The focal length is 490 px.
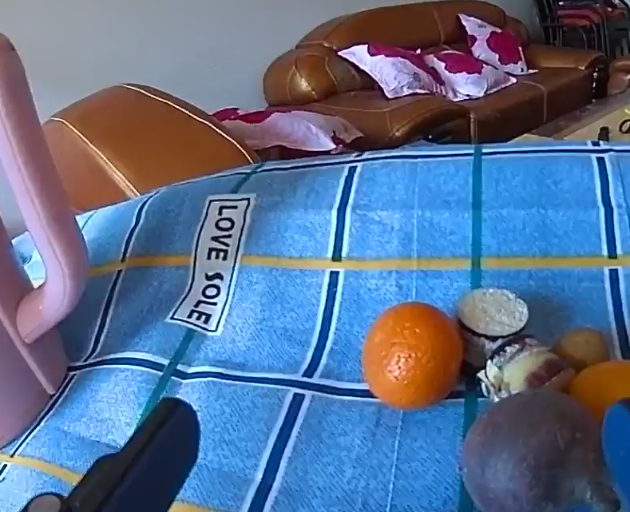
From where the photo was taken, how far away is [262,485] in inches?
7.19

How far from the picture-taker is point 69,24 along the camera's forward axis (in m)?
1.75

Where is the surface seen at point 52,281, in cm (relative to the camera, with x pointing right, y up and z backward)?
(-14.0, -1.3, -23.2)

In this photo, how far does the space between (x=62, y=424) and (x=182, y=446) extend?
7.28 inches

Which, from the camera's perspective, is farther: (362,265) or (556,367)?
(362,265)

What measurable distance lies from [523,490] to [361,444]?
0.269 feet

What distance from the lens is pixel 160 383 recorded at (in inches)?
9.70

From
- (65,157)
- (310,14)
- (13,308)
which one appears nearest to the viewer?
(13,308)

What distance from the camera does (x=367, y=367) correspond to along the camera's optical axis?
0.21 meters

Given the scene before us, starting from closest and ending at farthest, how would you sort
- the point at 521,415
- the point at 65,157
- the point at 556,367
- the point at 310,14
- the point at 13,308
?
the point at 521,415, the point at 556,367, the point at 13,308, the point at 65,157, the point at 310,14

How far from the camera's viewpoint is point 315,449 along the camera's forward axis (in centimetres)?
19.6

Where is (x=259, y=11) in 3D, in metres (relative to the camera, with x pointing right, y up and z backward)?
(-0.322, 1.241, -2.280)

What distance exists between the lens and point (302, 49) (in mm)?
2354

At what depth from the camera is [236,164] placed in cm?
98.6

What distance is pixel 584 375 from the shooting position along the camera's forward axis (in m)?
0.17

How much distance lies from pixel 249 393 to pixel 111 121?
3.220 feet

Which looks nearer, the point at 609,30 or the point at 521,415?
the point at 521,415

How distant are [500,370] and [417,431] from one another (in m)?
0.04

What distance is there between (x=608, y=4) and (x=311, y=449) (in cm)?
405.4

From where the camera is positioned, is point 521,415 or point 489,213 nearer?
point 521,415

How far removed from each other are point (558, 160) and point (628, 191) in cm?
4.7

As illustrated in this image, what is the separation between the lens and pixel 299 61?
2276mm

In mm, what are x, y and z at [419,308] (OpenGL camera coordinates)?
(43, -22, -200)
